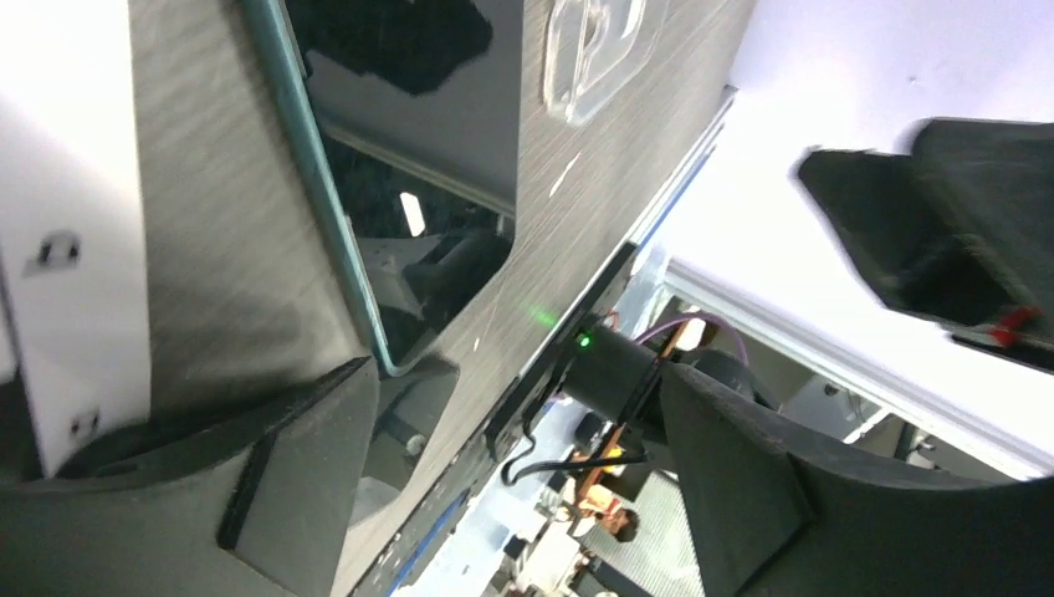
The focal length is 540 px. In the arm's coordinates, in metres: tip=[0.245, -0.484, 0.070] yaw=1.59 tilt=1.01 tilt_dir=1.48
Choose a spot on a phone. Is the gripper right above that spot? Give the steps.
Phone: at (410, 149)
Where the gripper would land: (397, 299)
Error right in the picture: about 0.018 m
Error up in the picture: about 0.045 m
Picture right, in the arm's axes = (cos(yaw), sin(yaw)) = (cos(1.59), sin(1.59)) = (-0.019, 1.000)
Picture up, in the arm's axes = (-sin(yaw), cos(yaw)) = (-1.000, -0.019)
Move = error right * picture right + error up * picture up = 0.018 * (-0.019, 1.000) + 0.045 * (-1.000, -0.019) = (-0.045, 0.017) m
New position = tip + move = (0.245, -0.484) + (-0.045, 0.017) = (0.200, -0.467) m
Length of the move = sqrt((-0.045)^2 + 0.017^2) = 0.048 m
Lined up (within 0.02 m)? 0.048 >= 0.02, so no
